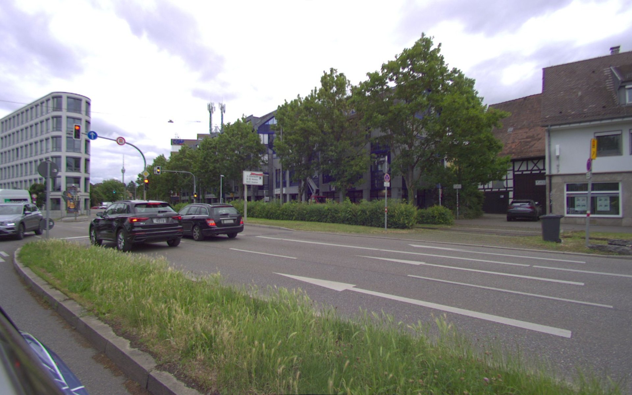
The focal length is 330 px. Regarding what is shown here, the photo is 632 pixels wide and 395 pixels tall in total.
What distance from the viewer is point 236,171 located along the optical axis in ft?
159

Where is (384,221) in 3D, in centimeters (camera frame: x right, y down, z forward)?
(421, 141, 1870)

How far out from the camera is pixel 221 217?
12.6 meters

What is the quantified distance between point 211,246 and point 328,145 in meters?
26.8

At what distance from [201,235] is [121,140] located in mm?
15049

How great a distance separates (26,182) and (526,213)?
83.0 m

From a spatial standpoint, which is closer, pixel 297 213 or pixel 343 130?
pixel 297 213

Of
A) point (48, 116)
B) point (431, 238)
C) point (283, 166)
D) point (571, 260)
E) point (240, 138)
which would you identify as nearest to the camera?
point (571, 260)

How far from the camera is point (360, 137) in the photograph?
105ft

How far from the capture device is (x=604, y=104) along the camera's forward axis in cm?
2056

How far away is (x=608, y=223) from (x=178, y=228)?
2418cm

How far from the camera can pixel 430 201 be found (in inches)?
1373

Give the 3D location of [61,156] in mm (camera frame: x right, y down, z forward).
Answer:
(-43294, -6676, 56891)

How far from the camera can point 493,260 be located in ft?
27.2

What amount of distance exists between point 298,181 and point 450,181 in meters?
16.0

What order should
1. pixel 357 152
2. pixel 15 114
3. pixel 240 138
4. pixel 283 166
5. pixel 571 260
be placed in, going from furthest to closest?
pixel 15 114 → pixel 240 138 → pixel 283 166 → pixel 357 152 → pixel 571 260

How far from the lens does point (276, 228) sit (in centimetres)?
1821

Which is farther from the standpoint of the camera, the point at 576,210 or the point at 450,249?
the point at 576,210

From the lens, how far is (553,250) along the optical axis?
32.4 ft

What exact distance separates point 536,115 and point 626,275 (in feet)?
125

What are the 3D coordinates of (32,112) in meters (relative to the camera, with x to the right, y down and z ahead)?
(-54.36, -15.83, 64.03)

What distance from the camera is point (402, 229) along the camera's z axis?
59.7ft
